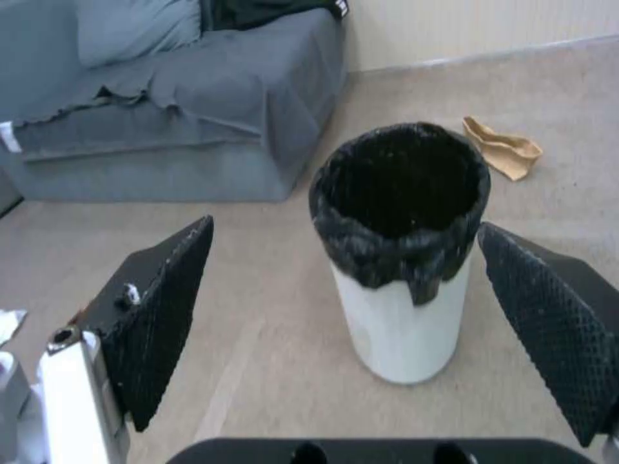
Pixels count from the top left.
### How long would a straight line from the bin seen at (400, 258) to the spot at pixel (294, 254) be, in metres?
0.478 m

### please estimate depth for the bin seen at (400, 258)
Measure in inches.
13.9 in

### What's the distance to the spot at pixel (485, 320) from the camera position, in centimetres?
57.3 cm

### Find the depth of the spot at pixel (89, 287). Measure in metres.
0.941 m

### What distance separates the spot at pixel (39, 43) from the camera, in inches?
53.5 in

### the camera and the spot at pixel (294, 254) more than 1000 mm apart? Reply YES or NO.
NO

